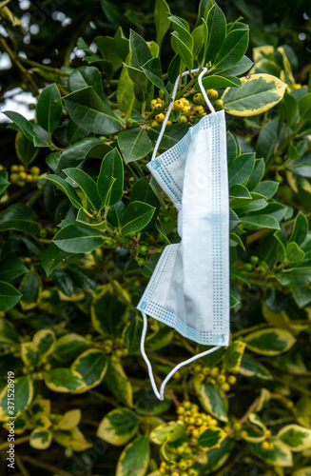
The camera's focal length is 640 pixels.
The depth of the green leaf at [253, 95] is 51.1 centimetres.
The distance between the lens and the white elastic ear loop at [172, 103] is 45.8 centimetres.
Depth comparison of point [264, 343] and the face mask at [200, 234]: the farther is point [264, 343].
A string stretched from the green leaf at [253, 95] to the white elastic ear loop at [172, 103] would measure 8.5 centimetres.
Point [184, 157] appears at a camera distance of 46.8 centimetres.
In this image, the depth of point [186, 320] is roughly 45.5 centimetres.
